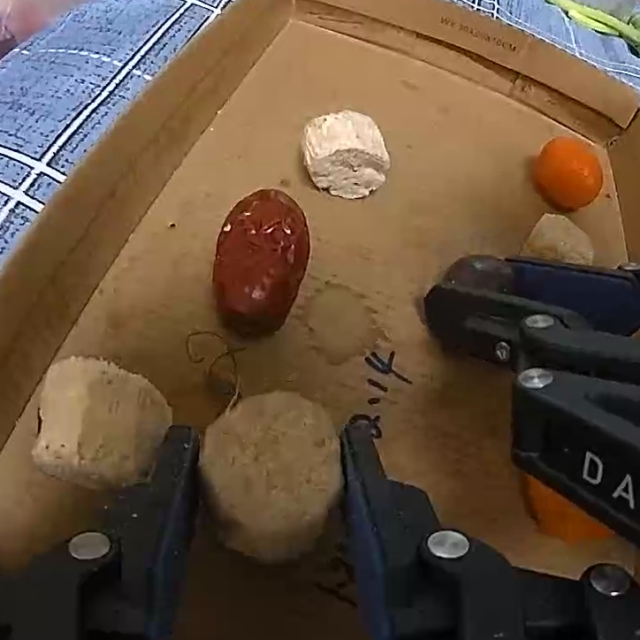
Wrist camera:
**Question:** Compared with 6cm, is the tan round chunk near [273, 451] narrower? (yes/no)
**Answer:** Yes

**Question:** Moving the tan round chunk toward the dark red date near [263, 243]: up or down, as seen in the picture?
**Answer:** up

